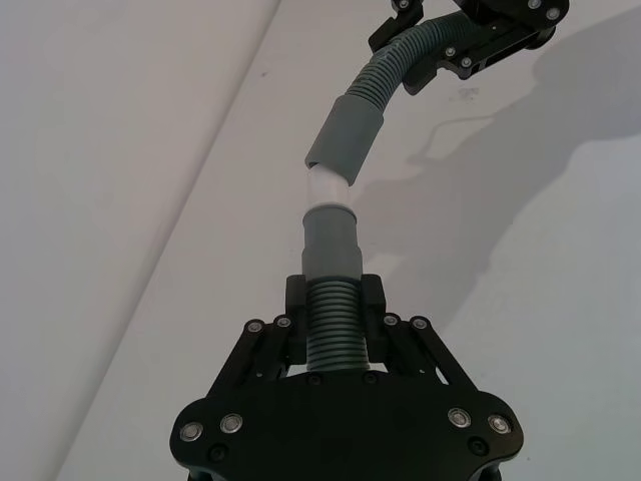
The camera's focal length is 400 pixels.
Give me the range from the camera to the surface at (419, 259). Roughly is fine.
about 27 centimetres

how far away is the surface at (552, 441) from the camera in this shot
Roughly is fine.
about 19 centimetres

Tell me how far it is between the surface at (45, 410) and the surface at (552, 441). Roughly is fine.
about 33 centimetres

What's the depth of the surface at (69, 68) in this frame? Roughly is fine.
about 35 centimetres

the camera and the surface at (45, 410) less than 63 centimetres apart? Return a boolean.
true

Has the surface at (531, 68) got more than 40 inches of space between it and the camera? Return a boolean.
false

